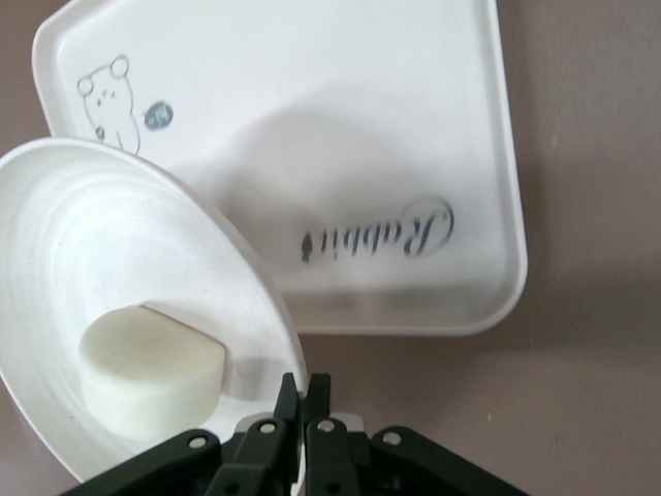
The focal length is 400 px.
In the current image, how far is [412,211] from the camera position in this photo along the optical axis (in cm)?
19.4

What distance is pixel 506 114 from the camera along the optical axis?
0.165 metres

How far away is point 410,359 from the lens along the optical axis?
0.215 m

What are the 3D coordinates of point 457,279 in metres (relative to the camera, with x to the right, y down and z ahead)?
(0.059, 0.014, 0.191)

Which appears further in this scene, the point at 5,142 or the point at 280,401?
the point at 5,142

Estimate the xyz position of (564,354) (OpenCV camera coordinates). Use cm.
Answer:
(10.4, 4.7, 17.8)

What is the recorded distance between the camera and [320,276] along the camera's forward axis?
0.747ft

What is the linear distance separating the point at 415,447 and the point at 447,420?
0.402 ft

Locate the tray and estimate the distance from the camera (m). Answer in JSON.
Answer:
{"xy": [340, 134], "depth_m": 0.201}

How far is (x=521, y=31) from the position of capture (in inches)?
6.16

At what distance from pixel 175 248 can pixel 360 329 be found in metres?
0.107

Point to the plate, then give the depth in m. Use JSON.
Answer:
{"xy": [114, 257], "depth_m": 0.194}

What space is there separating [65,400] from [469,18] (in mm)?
287

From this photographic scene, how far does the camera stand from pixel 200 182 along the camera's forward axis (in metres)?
0.254

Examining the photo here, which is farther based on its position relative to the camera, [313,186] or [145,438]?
[313,186]

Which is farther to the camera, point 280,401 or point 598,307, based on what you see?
point 598,307

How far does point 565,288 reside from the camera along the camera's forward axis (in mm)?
171

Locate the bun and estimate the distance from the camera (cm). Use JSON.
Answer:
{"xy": [150, 367], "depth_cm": 16.2}

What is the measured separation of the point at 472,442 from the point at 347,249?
0.399ft

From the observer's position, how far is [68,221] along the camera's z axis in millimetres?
190
